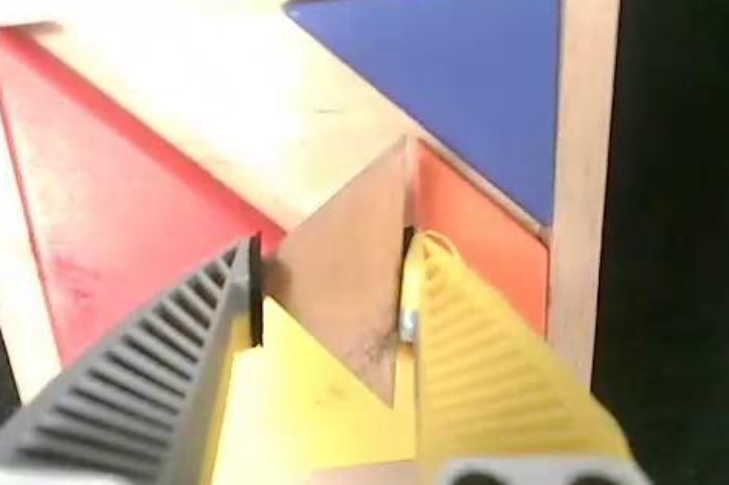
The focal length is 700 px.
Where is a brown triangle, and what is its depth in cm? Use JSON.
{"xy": [334, 271], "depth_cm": 12.0}
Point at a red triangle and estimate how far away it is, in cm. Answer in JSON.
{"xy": [124, 216], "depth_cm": 13.4}
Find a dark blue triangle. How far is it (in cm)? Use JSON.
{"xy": [466, 53], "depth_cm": 12.9}
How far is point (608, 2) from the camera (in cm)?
12.6
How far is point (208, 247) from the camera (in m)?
0.14
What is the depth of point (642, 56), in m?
0.13
